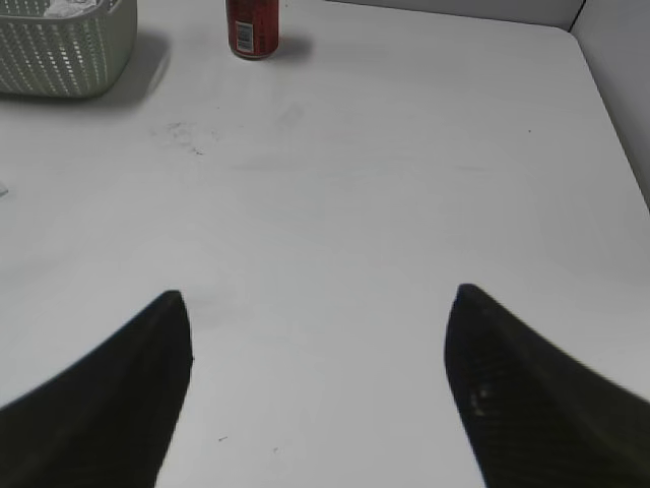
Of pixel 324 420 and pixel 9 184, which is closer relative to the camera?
pixel 324 420

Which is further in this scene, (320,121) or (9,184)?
(320,121)

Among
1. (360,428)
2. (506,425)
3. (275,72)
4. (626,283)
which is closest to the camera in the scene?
(506,425)

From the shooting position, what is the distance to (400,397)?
31.8 cm

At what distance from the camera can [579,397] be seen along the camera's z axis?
7.5cm

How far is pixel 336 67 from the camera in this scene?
53.1 cm

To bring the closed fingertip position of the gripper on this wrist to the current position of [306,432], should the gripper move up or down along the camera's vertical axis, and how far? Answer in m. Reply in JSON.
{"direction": "down", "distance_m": 0.099}

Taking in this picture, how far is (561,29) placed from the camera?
24.15 inches

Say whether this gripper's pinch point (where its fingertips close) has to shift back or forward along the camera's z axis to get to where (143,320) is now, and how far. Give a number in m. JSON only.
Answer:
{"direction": "back", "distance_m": 0.020}

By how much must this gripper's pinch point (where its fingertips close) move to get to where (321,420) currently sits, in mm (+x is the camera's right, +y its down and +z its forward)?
(-2, 93, 184)

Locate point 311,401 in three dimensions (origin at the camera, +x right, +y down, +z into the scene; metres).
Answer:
(-0.010, 0.110, 0.312)

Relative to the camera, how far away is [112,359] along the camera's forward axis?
87 mm

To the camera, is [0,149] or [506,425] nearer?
[506,425]

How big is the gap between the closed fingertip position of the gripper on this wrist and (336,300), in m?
0.239

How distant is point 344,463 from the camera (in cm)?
29.2

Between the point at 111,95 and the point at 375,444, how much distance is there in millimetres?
388

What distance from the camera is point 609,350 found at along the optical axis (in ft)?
1.149

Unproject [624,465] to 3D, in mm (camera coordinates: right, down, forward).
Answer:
(34, 27, 57)

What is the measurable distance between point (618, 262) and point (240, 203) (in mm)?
305

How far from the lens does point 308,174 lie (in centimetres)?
43.3

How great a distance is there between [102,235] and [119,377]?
1.067 ft

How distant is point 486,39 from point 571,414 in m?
0.593

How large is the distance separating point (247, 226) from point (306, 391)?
13.9 cm

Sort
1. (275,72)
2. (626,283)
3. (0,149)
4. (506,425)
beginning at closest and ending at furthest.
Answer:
(506,425)
(626,283)
(0,149)
(275,72)

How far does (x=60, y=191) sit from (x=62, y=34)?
12.6cm

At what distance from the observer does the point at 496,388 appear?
0.095 meters

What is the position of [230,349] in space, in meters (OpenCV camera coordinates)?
(-0.064, 0.081, 0.329)
